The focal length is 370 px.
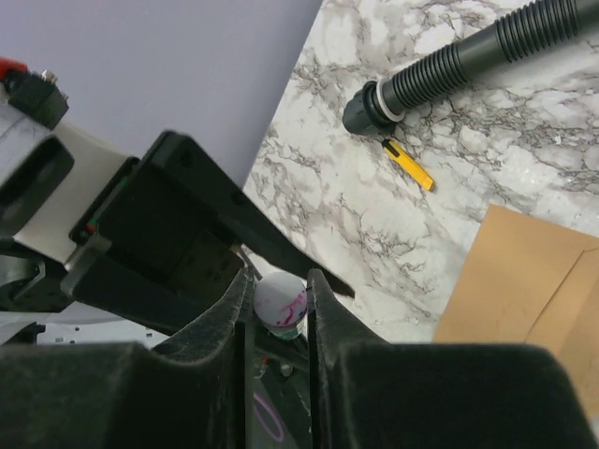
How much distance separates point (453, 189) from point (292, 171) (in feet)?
0.98

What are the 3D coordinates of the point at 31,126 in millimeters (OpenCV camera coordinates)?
(-95, -35, 127)

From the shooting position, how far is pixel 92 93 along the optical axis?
0.57 m

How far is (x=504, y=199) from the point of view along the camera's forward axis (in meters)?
0.38

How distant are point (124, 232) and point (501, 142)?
379mm

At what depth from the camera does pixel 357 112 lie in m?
0.46

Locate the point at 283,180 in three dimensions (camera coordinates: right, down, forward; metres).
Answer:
(-0.035, -0.085, 0.663)

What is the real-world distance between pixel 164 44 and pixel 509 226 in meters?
0.57

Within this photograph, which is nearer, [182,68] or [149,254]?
[149,254]

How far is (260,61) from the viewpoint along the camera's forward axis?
68.1cm

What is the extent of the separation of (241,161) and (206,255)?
1.963 ft

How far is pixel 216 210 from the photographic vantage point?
18.2cm

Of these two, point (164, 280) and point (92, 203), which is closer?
point (92, 203)

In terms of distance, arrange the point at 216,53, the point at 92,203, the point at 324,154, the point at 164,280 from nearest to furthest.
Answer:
1. the point at 92,203
2. the point at 164,280
3. the point at 324,154
4. the point at 216,53

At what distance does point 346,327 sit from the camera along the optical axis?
85 millimetres

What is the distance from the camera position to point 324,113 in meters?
0.60

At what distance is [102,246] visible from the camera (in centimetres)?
16.3

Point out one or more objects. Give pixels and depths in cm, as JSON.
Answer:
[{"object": "black ribbed hose", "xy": [468, 61], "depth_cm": 37.1}]
